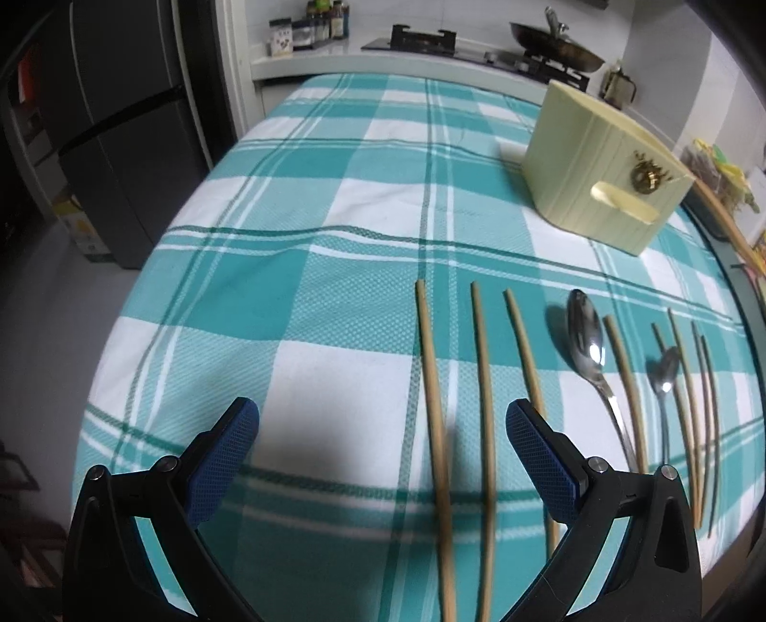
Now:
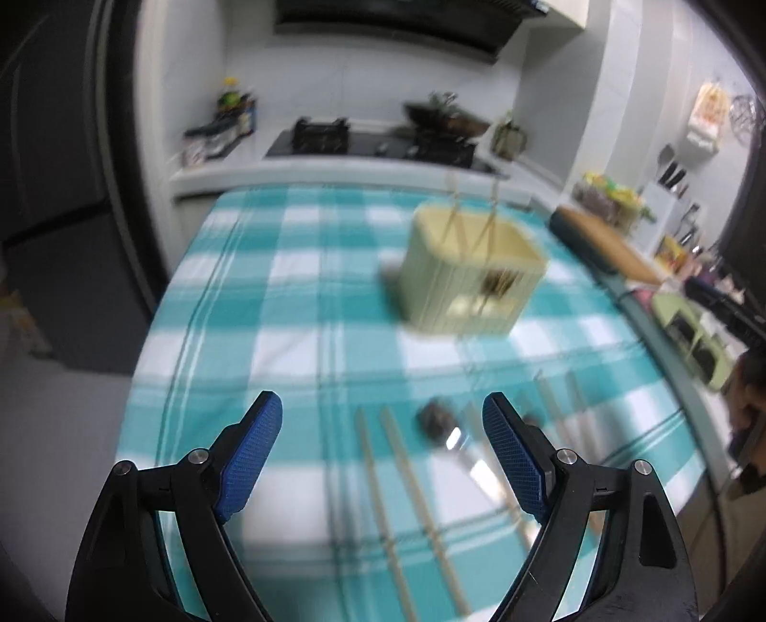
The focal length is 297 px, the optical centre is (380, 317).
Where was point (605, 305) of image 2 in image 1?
[715, 270]
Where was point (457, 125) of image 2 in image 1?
[571, 53]
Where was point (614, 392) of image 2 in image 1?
[725, 365]
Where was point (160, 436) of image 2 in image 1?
[176, 289]
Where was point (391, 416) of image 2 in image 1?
[513, 306]
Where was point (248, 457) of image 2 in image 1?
on the gripper
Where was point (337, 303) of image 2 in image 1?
[447, 166]
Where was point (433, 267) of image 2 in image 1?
[581, 128]
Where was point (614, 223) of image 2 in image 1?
[720, 198]
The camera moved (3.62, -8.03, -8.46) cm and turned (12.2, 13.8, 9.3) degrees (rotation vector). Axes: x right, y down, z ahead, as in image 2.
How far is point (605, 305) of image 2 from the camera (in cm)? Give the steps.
In image 1: (715, 270)
Lens distortion: too large to triangulate
Depth ≈ 50.6 cm
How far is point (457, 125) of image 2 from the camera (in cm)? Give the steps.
In image 1: (571, 53)
Lens distortion: too large to triangulate
Depth ≈ 76.4 cm
